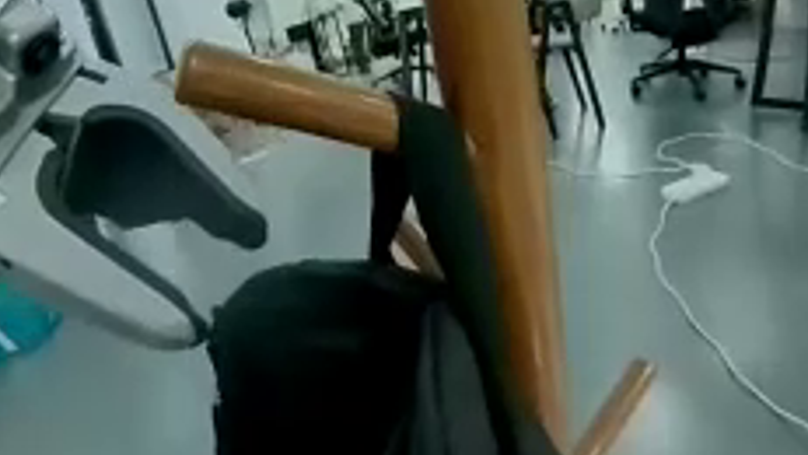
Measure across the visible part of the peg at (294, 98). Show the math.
Physical size ≈ 6.2 cm
Edge pixels: (176, 72), (398, 122)
Apparent size = √((398 - 176)² + (122 - 72)²) = 228 px
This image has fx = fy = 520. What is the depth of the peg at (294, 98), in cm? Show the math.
Depth = focal length · physical size / apparent size = 520 · 6.2 / 228 = 14.1 cm
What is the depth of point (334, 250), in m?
2.000
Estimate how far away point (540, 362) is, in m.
0.214
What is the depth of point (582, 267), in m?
1.465
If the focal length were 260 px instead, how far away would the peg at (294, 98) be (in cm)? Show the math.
Depth = focal length · physical size / apparent size = 260 · 6.2 / 228 = 7.1 cm
